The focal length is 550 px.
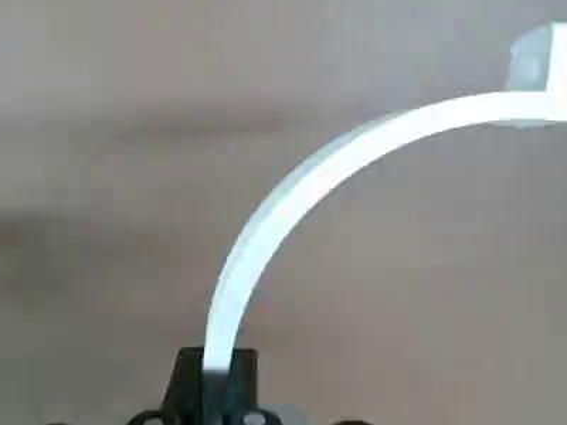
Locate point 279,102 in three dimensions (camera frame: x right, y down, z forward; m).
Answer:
(-0.003, -0.086, 0.425)

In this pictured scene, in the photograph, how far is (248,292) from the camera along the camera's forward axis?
143 millimetres

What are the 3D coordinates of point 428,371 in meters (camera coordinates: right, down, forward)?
(0.123, 0.135, 0.485)

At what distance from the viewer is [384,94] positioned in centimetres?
42.4

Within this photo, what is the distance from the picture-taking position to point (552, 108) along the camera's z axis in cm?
14.1

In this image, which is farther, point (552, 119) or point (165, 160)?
point (165, 160)

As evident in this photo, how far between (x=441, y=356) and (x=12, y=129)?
0.404 metres

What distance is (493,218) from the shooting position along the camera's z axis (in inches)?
17.95

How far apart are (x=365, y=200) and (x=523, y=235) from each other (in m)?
0.133

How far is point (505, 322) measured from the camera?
18.74 inches

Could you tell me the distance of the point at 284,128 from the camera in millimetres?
429

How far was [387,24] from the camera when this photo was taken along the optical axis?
0.413 m

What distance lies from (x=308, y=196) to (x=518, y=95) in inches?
2.33

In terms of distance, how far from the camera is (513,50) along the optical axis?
0.154 meters

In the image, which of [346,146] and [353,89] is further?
[353,89]

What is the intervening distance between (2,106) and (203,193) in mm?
176

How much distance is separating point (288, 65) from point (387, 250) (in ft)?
0.561

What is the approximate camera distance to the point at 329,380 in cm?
48.3

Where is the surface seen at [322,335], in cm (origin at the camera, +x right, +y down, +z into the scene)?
(3.2, 10.4, 47.7)

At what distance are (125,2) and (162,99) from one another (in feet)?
0.262

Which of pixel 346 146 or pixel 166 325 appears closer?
pixel 346 146
